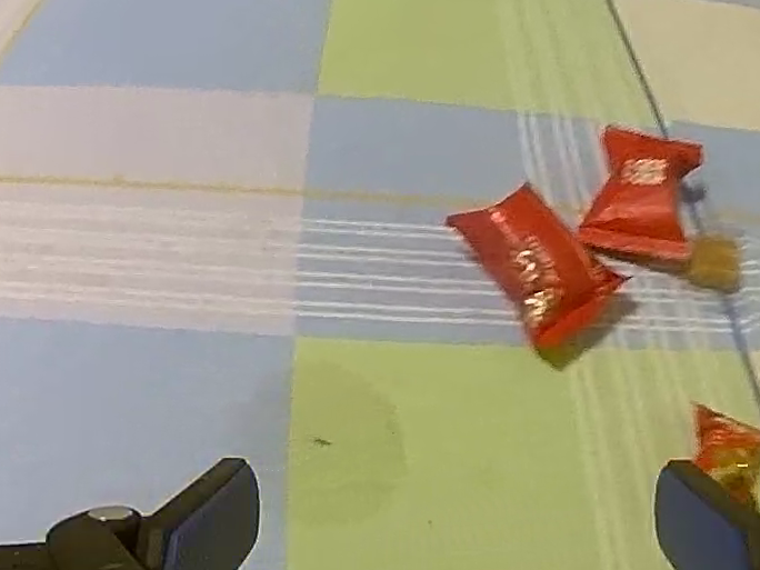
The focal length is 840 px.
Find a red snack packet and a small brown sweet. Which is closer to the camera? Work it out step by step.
Red snack packet: at (521, 243), depth ≈ 30.5 cm
Small brown sweet: at (712, 268), depth ≈ 33.6 cm
Compare the depths: 30.5 < 33.6
Closer: red snack packet
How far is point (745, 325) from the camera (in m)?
0.326
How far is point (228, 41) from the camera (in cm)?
41.0
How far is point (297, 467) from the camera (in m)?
0.258
